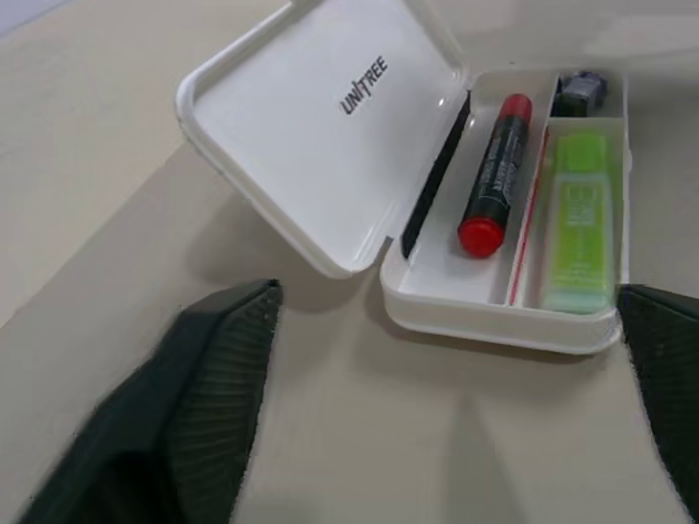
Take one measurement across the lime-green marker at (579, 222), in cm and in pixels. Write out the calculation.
Physical size ≈ 2.5 cm
Endpoints: (547, 220), (612, 224)
Size in pixels = √((612 - 547)² + (224 - 220)²) = 65 px
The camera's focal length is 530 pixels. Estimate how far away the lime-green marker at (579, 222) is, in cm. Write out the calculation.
Depth = focal length · physical size / size in pixels = 530 · 2.5 / 65 = 20.4 cm
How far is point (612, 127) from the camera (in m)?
0.26
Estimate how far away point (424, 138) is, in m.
0.26
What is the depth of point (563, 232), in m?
0.21
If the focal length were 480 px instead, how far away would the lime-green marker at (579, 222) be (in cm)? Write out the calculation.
Depth = focal length · physical size / size in pixels = 480 · 2.5 / 65 = 18.5 cm
